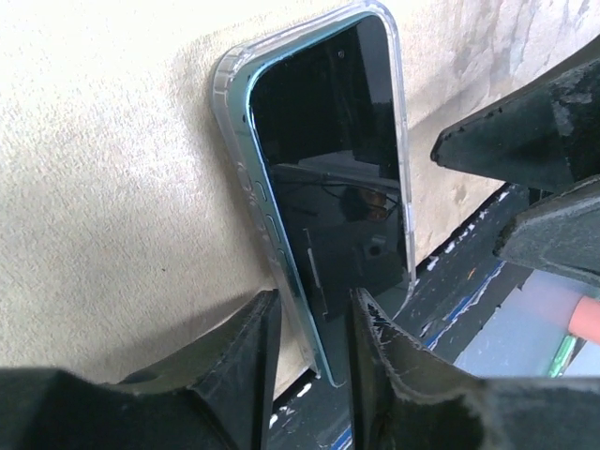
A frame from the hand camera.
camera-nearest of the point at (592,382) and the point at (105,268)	the point at (592,382)
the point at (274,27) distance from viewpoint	0.125 m
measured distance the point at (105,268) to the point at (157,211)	0.021 m
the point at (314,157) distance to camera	0.129 m
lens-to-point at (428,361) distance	0.078 m
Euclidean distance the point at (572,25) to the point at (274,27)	0.266 m
